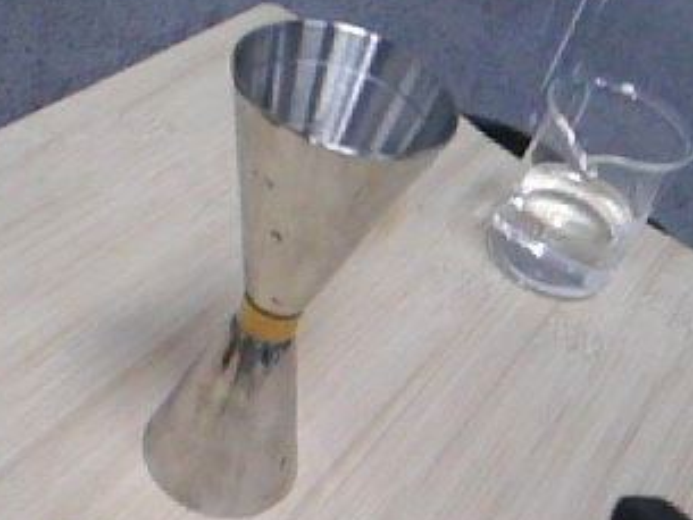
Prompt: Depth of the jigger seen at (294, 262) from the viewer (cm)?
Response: Depth: 22.9cm.

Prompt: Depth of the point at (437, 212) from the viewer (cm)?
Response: Depth: 40.0cm.

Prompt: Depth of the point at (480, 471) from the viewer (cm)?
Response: Depth: 31.4cm.

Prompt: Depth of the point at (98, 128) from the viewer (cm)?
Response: Depth: 37.4cm.

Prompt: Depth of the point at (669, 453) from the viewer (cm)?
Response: Depth: 34.1cm.

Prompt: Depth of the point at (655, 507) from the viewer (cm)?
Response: Depth: 10.9cm.

